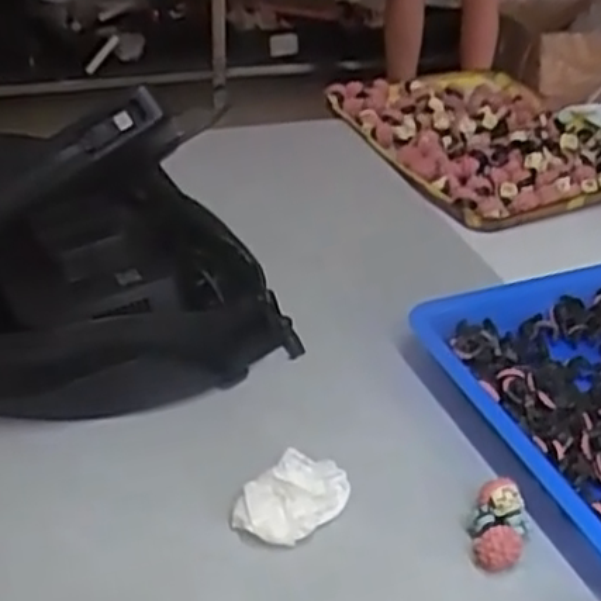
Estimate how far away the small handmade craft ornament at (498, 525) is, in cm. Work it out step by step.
Endpoints: (494, 478), (502, 572)
Real size ≈ 4.3 cm
Size in the image = sqrt((502 - 494)^2 + (572 - 478)^2) = 94 px
Focal length ≈ 890 px
Distance from the camera = focal length * real size / size in the image = 890 * 4.3 / 94 = 40.7 cm
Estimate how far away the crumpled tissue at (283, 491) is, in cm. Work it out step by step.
Endpoints: (251, 534), (335, 463)
Real size ≈ 5.0 cm
Size in the image = sqrt((335 - 251)^2 + (534 - 463)^2) = 110 px
Distance from the camera = focal length * real size / size in the image = 890 * 5.0 / 110 = 40.5 cm
